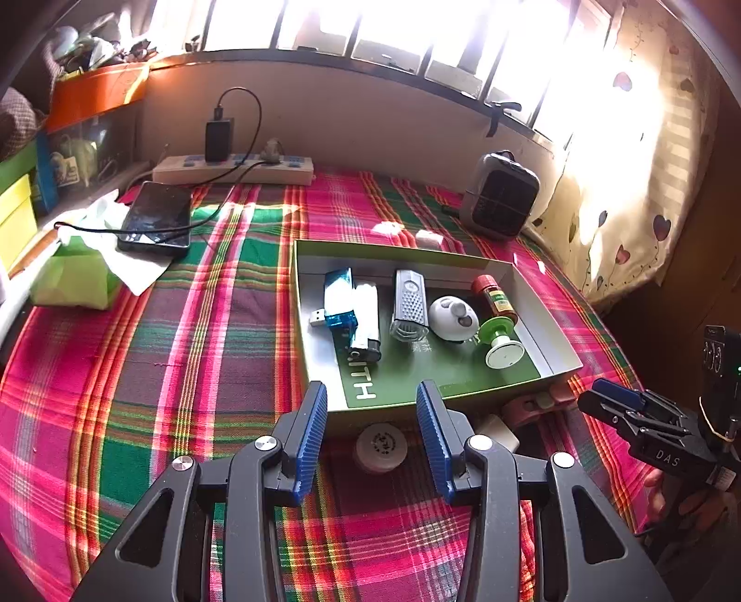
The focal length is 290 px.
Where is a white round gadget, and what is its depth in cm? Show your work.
Position in the image: (452, 319)
Edge pixels: (433, 302), (471, 337)
Apparent size = √((471 − 433)² + (337 − 302)²) = 52 px
Real size ≈ 4.4 cm
Distance = focal length × real size / apparent size = 290 × 4.4 / 52 = 24.5 cm
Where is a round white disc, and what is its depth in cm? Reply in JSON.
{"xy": [381, 445], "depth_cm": 14.1}
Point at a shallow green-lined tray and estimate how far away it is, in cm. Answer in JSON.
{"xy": [532, 333], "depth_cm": 27.2}
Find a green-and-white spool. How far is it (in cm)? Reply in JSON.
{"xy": [503, 344], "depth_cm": 20.4}
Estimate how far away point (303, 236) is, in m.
0.290
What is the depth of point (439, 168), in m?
0.530
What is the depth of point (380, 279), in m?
0.265
